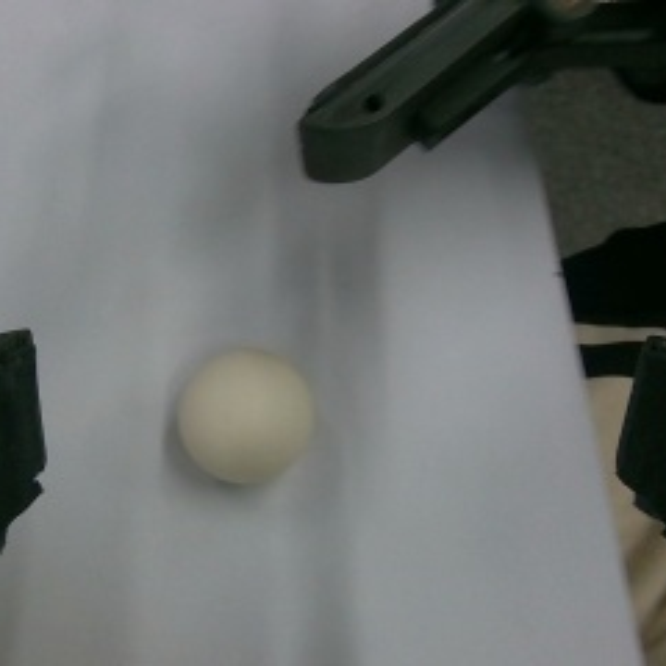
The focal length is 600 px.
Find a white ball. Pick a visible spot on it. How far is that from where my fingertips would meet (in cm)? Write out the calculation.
Where the fingertips would meet: at (329, 367), depth ≈ 11.2 cm
White ball: at (242, 412), depth ≈ 16.5 cm
Forward = object depth - fingertip depth = 16.5 - 11.2 = 5.3 cm
Right of the fingertips ≈ -1.9 cm
Down from the fingertips ≈ 1.5 cm
Distance = sqrt(forward^2 + right^2 + down^2) = sqrt(5.3^2 + (-1.9)^2 + 1.5^2) = 5.8 cm
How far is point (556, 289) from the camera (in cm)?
22.3
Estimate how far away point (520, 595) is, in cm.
18.4
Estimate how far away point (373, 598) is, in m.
0.183
